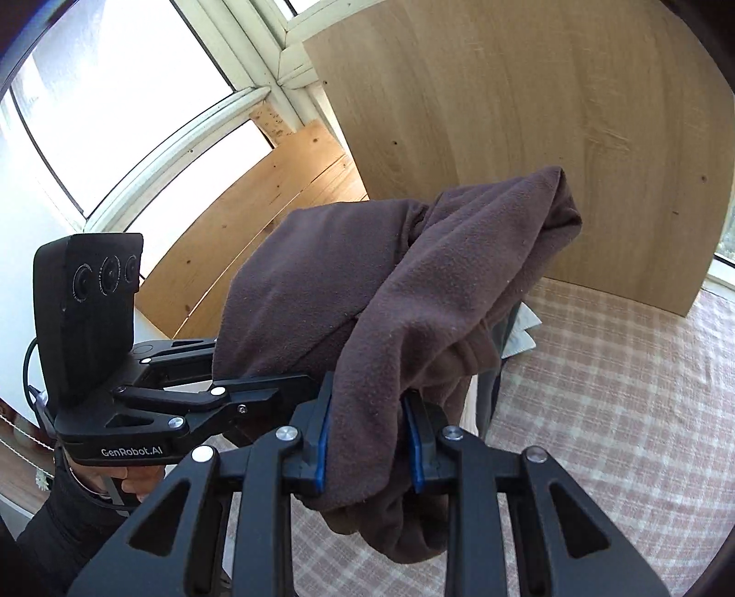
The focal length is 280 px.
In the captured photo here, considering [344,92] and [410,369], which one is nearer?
[410,369]

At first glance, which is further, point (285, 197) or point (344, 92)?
point (285, 197)

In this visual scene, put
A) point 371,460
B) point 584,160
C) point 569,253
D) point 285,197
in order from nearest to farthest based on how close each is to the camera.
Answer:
point 371,460
point 584,160
point 569,253
point 285,197

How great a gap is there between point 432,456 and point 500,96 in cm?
32.9

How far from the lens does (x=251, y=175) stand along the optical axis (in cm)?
38.3

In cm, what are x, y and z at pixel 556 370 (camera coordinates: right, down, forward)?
(22.7, 7.8, 28.4)

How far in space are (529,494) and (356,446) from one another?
5.2 cm

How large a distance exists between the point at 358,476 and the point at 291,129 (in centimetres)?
52.5

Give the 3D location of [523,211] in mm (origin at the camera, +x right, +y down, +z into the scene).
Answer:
(58, -35, 91)

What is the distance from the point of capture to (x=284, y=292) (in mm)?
117

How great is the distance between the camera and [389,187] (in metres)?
0.415

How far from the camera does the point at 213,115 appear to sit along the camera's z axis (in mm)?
334

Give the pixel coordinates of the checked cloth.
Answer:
(620, 391)

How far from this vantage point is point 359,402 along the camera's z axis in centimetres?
8.3

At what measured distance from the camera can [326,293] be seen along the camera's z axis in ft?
0.375

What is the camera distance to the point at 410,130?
31.6 cm

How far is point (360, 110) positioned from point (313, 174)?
154 mm

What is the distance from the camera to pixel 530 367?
0.989 ft
